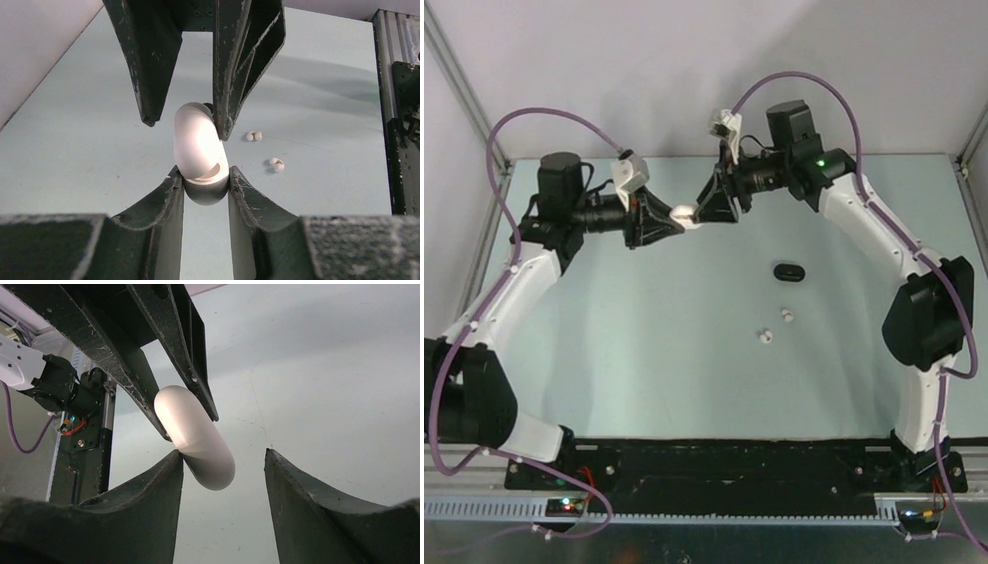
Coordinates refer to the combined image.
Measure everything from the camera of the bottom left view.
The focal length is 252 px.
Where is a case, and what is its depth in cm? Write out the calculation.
Location: (195, 438)
Endpoints: (164, 387), (226, 486)
Span in pixels = √((226 - 164)² + (486 - 387)²) = 117 px
Real span ≈ 6.7 cm
Distance from the camera = focal length · real span / span in pixels = 252 · 6.7 / 117 = 14.4 cm
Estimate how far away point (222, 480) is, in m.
0.14
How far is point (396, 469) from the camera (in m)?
0.35
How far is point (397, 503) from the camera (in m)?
0.34
